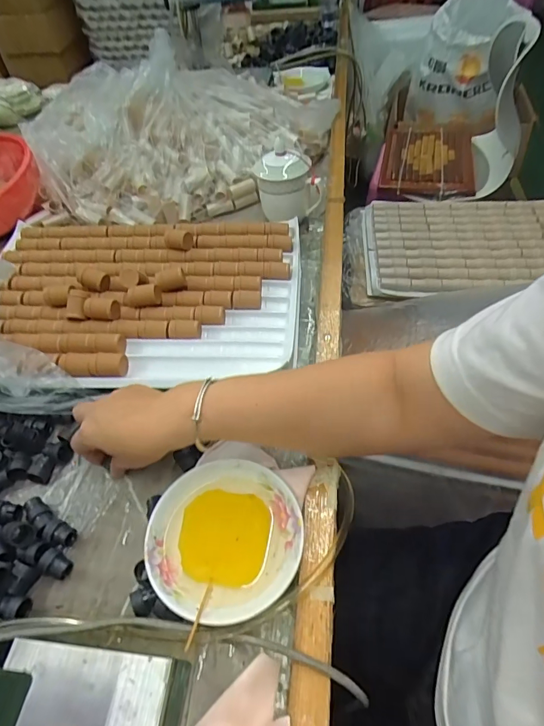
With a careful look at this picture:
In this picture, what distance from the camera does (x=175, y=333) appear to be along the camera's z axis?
0.485m

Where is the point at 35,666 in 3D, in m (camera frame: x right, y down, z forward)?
(-0.166, 0.213, 0.295)

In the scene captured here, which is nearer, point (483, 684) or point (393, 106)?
point (483, 684)

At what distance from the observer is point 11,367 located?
431 millimetres

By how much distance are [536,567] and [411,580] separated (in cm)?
22.5

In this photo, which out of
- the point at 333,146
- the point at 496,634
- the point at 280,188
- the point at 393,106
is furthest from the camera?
the point at 393,106

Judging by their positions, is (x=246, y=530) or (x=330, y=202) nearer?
(x=246, y=530)

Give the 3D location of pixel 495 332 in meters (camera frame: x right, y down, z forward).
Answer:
(0.139, -0.019, 0.261)

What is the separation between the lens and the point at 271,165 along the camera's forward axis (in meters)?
0.608

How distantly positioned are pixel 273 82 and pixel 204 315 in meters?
0.827

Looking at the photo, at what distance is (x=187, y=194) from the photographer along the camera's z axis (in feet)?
2.273

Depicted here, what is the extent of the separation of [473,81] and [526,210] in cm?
77.2

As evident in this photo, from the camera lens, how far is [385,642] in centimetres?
39.0

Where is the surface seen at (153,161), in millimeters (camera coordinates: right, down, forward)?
(-203, -344, 717)

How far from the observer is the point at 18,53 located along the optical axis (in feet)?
3.620

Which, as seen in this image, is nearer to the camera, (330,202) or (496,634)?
(496,634)

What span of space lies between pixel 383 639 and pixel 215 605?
16.9cm

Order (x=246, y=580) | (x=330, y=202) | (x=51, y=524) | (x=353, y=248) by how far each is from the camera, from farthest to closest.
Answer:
(x=353, y=248), (x=330, y=202), (x=51, y=524), (x=246, y=580)

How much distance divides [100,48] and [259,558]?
1377mm

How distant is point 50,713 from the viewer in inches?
11.09

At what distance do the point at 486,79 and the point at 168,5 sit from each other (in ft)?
3.636

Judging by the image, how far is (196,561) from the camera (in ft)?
1.158

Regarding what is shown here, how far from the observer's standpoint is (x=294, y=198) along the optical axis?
0.639m
